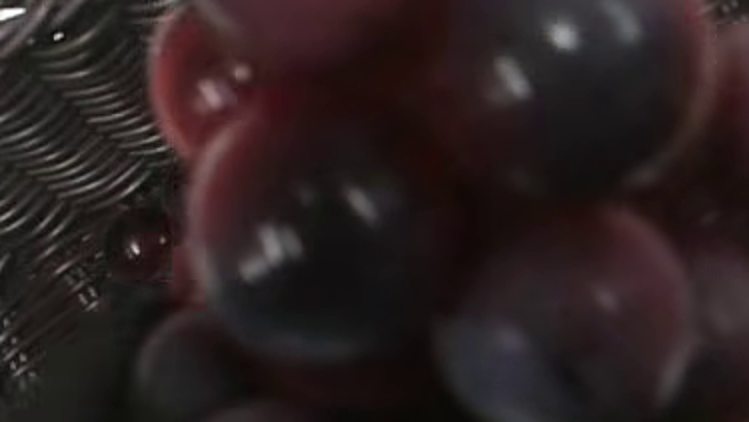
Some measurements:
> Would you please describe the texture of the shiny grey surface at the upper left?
rows of curved, wire-like ridges
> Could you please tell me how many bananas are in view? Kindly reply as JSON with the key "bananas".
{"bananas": 0}
> Relative to the gripper, is the grape seen at column 462, row 161 on the left?
Nope
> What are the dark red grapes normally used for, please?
eating as fruit
